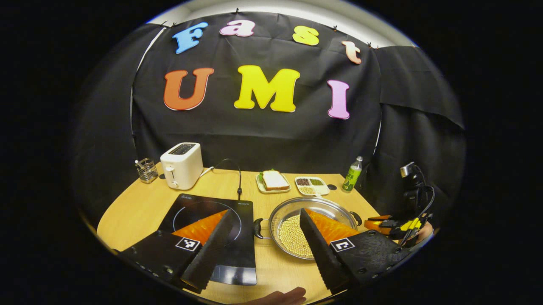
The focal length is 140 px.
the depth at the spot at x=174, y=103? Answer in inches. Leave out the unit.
22.7

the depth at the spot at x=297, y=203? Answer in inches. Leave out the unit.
15.5

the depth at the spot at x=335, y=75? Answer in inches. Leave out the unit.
24.9

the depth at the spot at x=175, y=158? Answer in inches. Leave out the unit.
16.0

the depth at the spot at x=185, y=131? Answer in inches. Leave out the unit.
25.4

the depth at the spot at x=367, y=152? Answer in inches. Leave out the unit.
32.0

